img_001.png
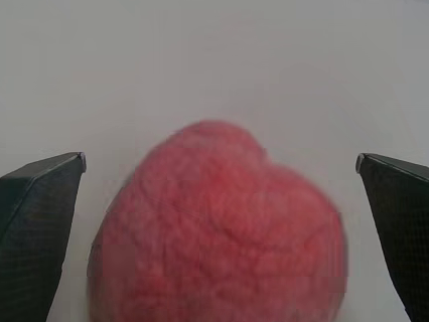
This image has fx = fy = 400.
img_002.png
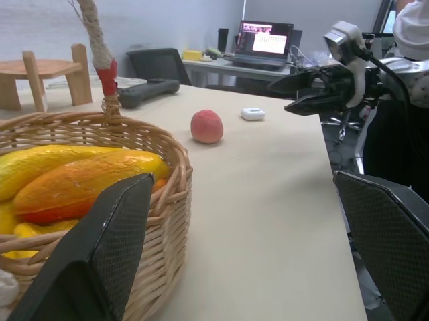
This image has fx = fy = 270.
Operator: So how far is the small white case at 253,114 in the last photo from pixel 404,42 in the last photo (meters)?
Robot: roughly 0.318 meters
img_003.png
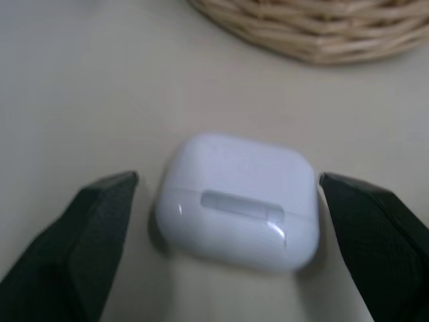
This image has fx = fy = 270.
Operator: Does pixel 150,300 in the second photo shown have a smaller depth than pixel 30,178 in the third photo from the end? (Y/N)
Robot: N
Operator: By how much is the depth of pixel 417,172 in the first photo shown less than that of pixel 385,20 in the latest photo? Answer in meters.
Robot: 0.047 meters
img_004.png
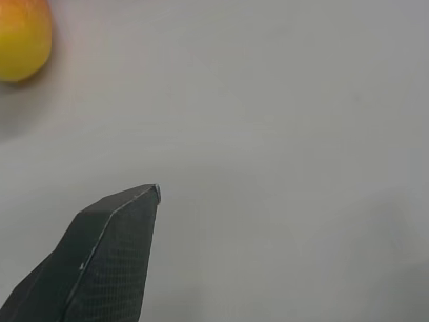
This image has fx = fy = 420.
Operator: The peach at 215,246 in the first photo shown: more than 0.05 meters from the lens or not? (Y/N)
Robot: Y
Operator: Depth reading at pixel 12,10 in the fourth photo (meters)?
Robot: roughly 0.188 meters
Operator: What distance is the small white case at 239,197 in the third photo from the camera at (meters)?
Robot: roughly 0.088 meters
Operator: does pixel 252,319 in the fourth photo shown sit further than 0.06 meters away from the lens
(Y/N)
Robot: Y
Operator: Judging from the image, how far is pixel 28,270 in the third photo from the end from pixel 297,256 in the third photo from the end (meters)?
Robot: roughly 0.229 meters
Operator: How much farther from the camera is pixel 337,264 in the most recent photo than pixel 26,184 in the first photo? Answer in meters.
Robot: 0.045 meters
